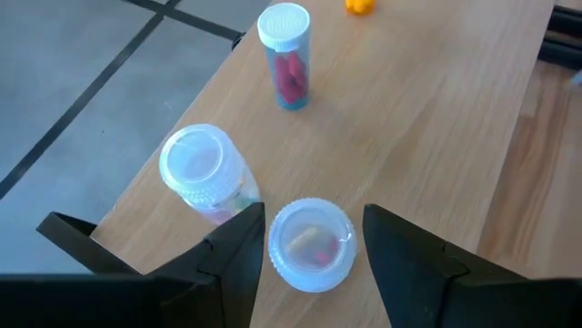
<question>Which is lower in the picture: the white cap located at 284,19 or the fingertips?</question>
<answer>the fingertips</answer>
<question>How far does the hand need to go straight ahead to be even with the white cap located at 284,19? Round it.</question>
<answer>roughly 6 centimeters</answer>
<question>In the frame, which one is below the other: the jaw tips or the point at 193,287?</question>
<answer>the point at 193,287</answer>
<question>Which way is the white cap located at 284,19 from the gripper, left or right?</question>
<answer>left</answer>
